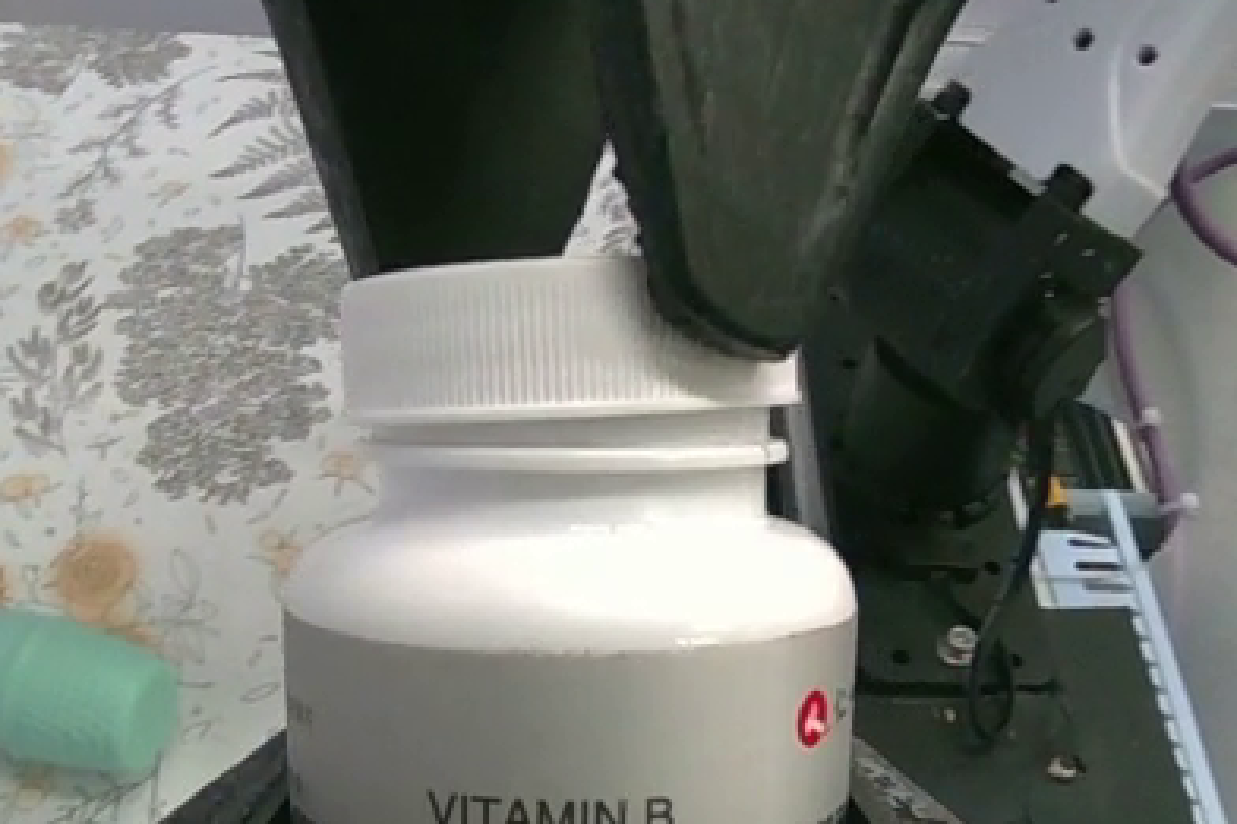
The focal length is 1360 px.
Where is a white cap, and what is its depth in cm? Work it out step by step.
Position in the image: (528, 339)
Opposite edges: (565, 256), (571, 417)
Apparent span = √((571 − 565)² + (417 − 256)²) = 161 px
Physical span ≈ 1.2 cm
Distance from the camera = focal length × physical span ÷ apparent span = 1360 × 1.2 ÷ 161 = 10.1 cm
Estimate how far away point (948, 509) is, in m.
0.496
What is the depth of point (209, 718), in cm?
44.7
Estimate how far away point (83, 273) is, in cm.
56.4
